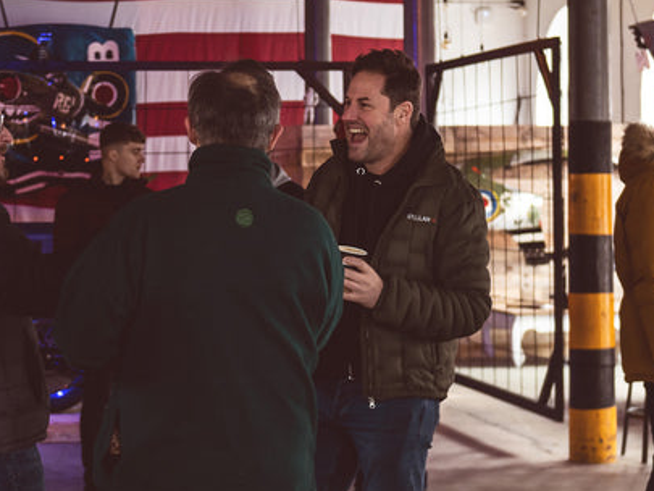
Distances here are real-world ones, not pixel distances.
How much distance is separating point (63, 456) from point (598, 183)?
3.53 meters

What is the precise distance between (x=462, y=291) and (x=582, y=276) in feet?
16.9

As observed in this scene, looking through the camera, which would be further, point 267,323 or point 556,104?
point 556,104

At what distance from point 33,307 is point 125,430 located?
36 cm

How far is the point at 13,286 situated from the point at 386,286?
1.05 metres

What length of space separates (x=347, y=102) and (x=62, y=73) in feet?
22.5

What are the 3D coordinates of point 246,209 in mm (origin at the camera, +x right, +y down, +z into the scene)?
(-158, -71, 2884)

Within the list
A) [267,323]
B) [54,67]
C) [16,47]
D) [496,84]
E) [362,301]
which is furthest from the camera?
[496,84]

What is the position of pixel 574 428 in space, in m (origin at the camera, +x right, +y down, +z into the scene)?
(1.44, 1.07, 8.95)

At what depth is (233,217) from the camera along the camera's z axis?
2873 mm

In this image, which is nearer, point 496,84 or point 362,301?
point 362,301

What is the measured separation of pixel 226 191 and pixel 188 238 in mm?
126

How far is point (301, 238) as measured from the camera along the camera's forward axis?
294cm

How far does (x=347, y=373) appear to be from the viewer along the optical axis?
3924 millimetres

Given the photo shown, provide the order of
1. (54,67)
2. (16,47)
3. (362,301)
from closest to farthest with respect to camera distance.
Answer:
(362,301) < (54,67) < (16,47)

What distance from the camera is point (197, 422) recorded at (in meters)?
2.86

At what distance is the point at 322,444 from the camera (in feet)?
13.1

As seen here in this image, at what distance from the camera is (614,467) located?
28.5ft

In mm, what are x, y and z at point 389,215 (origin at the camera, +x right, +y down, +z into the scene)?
(168, -82, 4057)

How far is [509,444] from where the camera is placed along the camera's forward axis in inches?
376

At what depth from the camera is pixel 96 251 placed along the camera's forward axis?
9.42ft

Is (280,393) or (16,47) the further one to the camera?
(16,47)

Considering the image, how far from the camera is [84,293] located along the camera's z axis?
2859mm
